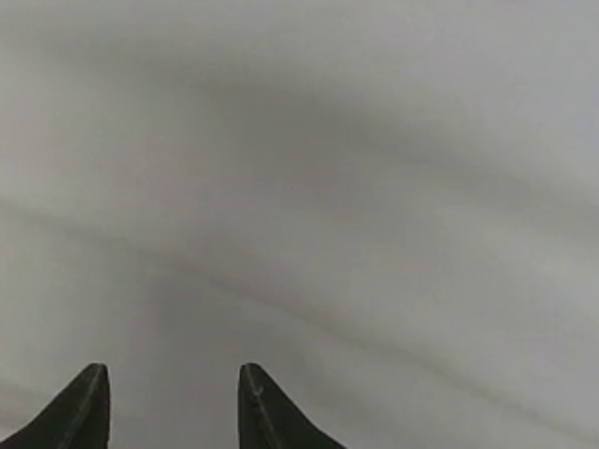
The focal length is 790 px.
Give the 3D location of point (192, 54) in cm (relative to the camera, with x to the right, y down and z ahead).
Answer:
(-2.3, -3.7, 17.2)

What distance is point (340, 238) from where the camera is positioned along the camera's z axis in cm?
17.3

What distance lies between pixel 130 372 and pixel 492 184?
0.090 m

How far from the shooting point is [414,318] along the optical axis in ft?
0.571

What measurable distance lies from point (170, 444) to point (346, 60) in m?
0.095

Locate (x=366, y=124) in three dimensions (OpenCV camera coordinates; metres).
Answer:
(0.014, -0.021, 0.172)

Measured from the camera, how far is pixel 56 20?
172 mm

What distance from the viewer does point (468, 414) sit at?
0.583 ft

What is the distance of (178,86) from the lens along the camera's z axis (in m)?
0.172

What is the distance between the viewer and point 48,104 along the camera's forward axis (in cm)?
17.3

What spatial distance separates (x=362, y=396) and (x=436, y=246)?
37mm

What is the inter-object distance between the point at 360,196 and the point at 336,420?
51mm

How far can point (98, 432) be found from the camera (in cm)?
12.2

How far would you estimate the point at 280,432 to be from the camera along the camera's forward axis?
0.348ft

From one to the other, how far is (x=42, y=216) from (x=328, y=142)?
0.067m

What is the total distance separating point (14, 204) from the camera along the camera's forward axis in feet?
0.581

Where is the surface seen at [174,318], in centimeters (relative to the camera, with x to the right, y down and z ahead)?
(-2.8, 2.1, 17.6)
